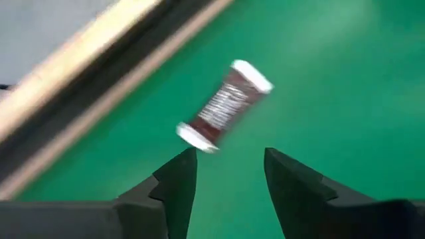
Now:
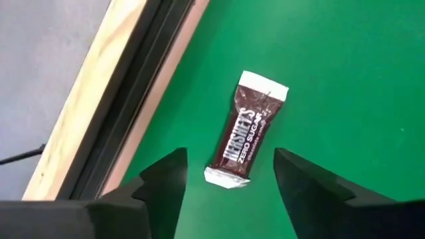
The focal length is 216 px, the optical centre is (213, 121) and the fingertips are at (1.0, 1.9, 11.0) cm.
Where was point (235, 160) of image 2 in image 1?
[213, 125]
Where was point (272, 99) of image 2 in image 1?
[258, 90]
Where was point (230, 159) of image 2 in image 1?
[209, 122]
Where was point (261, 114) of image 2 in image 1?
[247, 96]
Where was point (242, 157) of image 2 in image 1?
[220, 125]
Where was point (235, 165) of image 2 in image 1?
[211, 129]
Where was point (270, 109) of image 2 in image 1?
[255, 96]
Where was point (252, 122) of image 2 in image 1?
[238, 99]
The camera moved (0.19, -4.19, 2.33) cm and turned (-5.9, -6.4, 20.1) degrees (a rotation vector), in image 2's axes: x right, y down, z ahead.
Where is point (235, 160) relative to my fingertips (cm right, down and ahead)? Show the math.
Match in image 1: (213, 125)
Lens distortion: small
With the camera's turn undone = (213, 125) rotated by (5.9, 6.4, -20.1) degrees = (234, 99)
Parallax in y = 99 - 160 = -61 px
Pixels from centre = 99 - 121 = -22 px
Depth = (focal length · move down - pixels from centre · move ahead) / parallax = (216 · (-4.19) - (-22) · 2.33) / (-61) = (-905.04 - (-51.26)) / (-61) = -853.78 / (-61) = 14.0 cm
Right of the camera = (x - centre x) · depth / focal length = (235 - 213) · 14.0 / 216 = 1.4 cm
Down from the camera = (y - centre y) · depth / focal length = (160 - 121) · 14.0 / 216 = 2.5 cm
From the fingertips = (right, down, depth) - fingertips = (1.4, 2.5, 14.0) - (1.0, 1.9, 11.0) = (0.4, 0.6, 3.0) cm
Would closing now pinch that exact spot? no
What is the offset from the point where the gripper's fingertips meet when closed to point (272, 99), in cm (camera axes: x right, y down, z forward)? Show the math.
Match in image 1: (258, 90)
Lens distortion: small
With the camera's turn undone = (258, 90) rotated by (5.9, 6.4, -20.1) degrees = (267, 47)
Parallax in y = 47 - 99 = -52 px
Pixels from centre = 47 - 121 = -74 px
Depth = (focal length · move down - pixels from centre · move ahead) / parallax = (216 · (-4.19) - (-74) · 2.33) / (-52) = (-905.04 - (-172.42)) / (-52) = -732.62 / (-52) = 14.1 cm
Right of the camera = (x - centre x) · depth / focal length = (272 - 213) · 14.1 / 216 = 3.9 cm
Down from the camera = (y - centre y) · depth / focal length = (99 - 121) · 14.1 / 216 = -1.4 cm
From the fingertips = (right, down, depth) - fingertips = (3.9, -1.4, 14.1) - (1.0, 1.9, 11.0) = (2.9, -3.3, 3.1) cm
Would closing now pinch that exact spot? no
